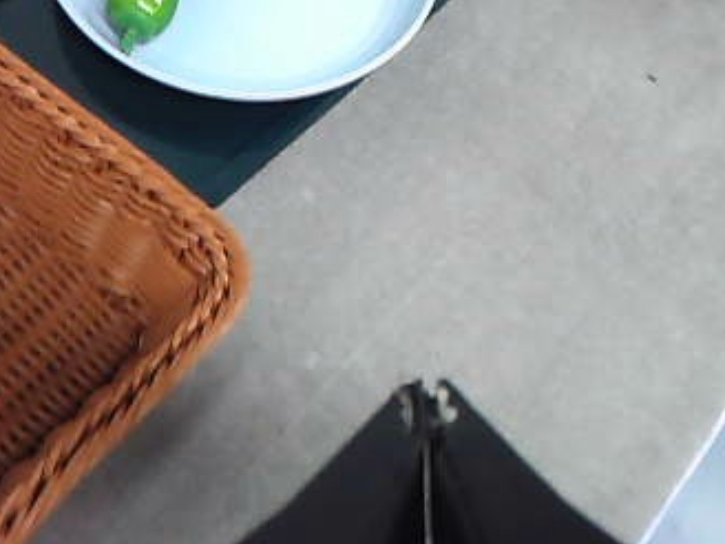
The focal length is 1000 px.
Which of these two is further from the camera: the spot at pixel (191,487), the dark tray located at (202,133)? dark tray located at (202,133)
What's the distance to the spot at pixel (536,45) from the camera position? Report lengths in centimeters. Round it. 54
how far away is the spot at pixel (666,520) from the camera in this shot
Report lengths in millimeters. 435
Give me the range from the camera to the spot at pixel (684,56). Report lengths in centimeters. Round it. 55
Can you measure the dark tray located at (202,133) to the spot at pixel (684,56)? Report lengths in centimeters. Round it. 27
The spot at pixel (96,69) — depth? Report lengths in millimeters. 492
